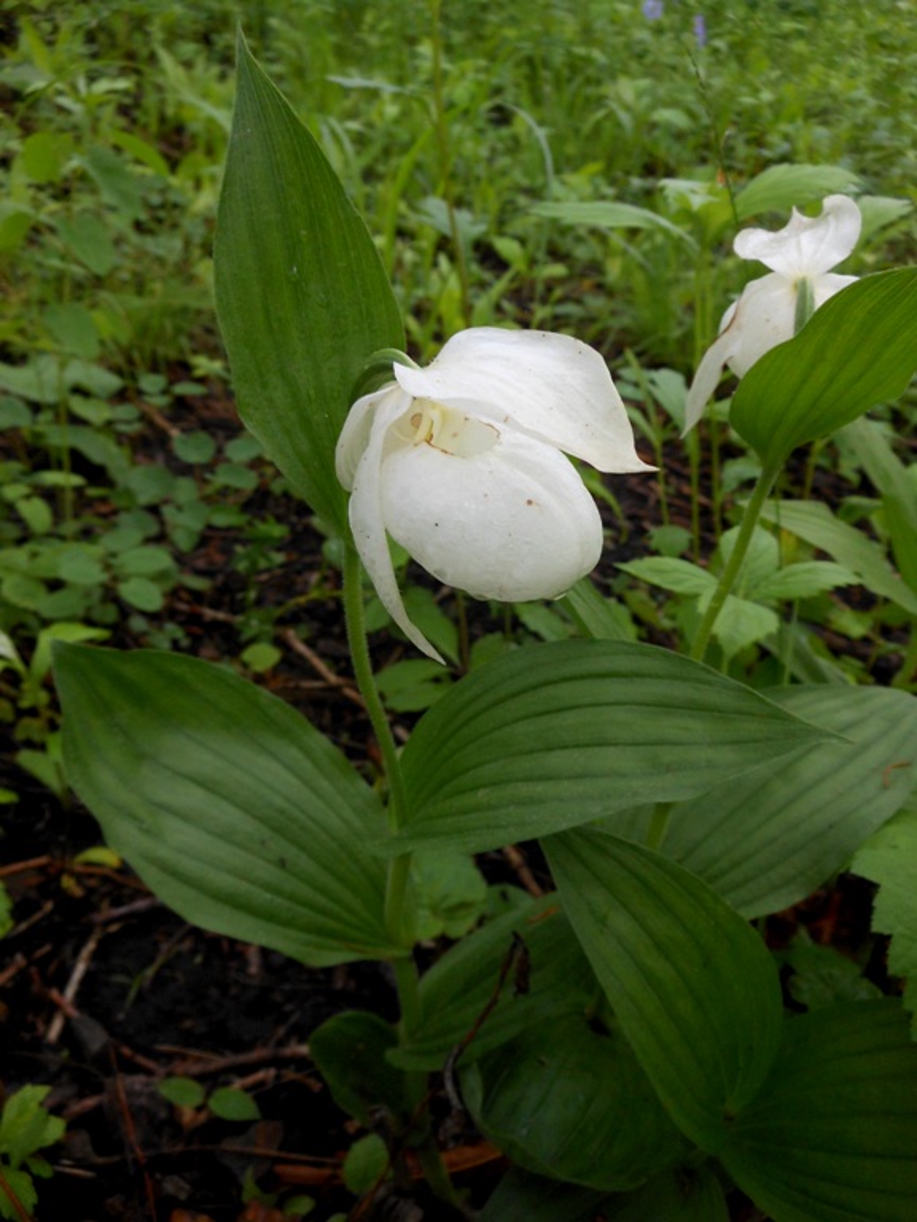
<question>Looking at the white orchid flower at column 484, row 467, how wide is it?
[A] 2.9 cm
[B] 1.3 cm
[C] 6.2 cm
[D] 0.6 cm</question>
<answer>C</answer>
<question>What does the broad ovate leaf at column 295, row 290 measure lengthwise?
[A] 3.8 cm
[B] 10.9 cm
[C] 2.3 cm
[D] 6.5 cm</question>
<answer>B</answer>
<question>Checking: how far is the dry stick at column 486, row 1012 from my camera right now?
[A] 30.3 cm
[B] 55.4 cm
[C] 101.0 cm</question>
<answer>A</answer>
<question>The green plant stalk at column 397, row 864 and the white orchid flower at column 484, row 467: distance?
[A] 23.7 cm
[B] 11.8 cm</question>
<answer>B</answer>
